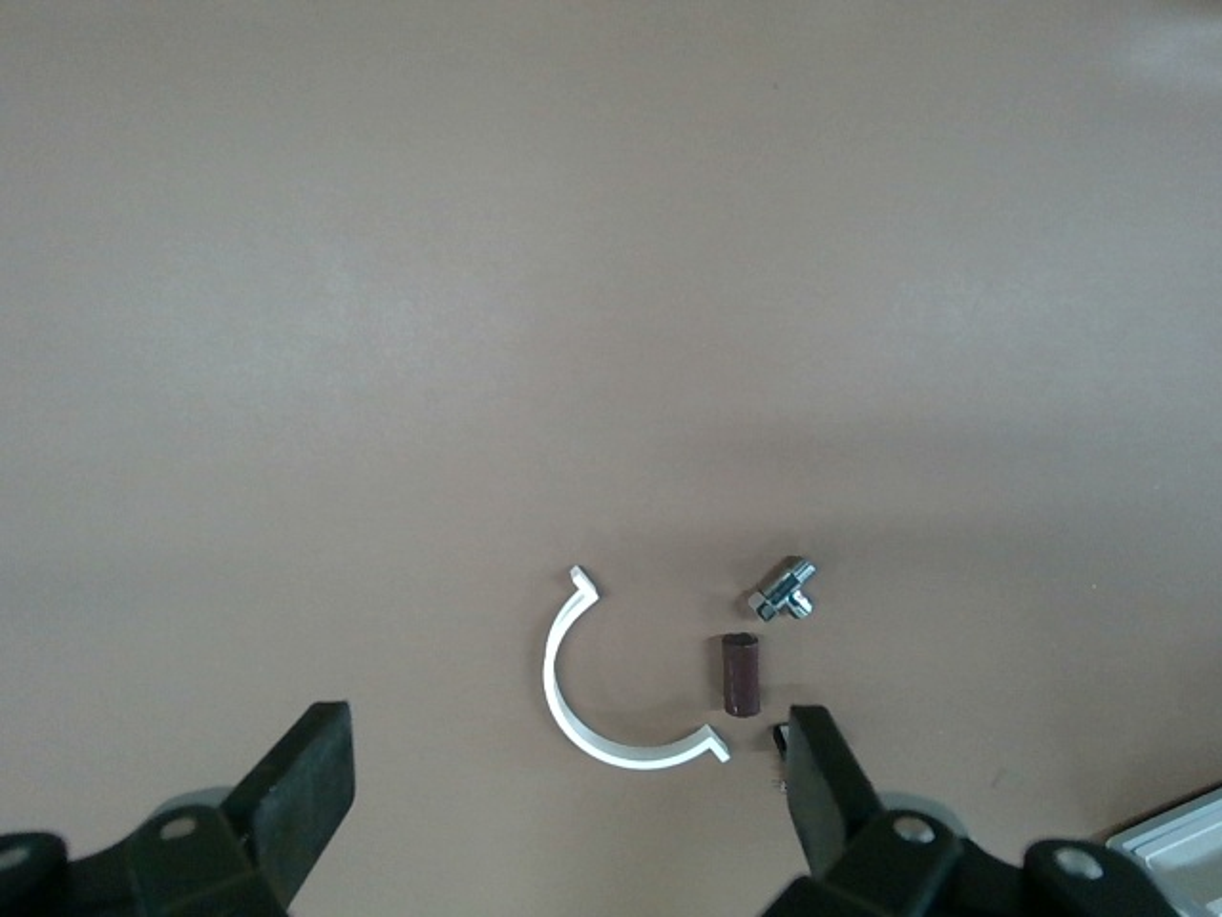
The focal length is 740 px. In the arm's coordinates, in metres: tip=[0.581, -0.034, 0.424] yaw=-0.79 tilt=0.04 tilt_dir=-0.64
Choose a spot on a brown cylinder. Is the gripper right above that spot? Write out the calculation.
Brown cylinder: pixel (739, 648)
Going straight down, the gripper lands at: (582, 501)
Error right in the picture ≈ 0.123 m
Error up in the picture ≈ -0.118 m
Picture right, in the arm's axes = (cos(yaw), sin(yaw)) = (cos(-0.79), sin(-0.79)) = (0.704, -0.710)
Picture up, in the arm's axes = (-sin(yaw), cos(yaw)) = (0.710, 0.704)
Move = error right × picture right + error up × picture up = 0.123 × (0.704, -0.710) + (-0.118) × (0.710, 0.704) = (0.003, -0.170) m
Goal = tip + move = (0.581, -0.034) + (0.003, -0.170) = (0.584, -0.204) m
Length of the move = √(0.003² + (-0.170)²) = 0.170 m
Lined up (within 0.02 m)? 0.170 ≥ 0.02, so no
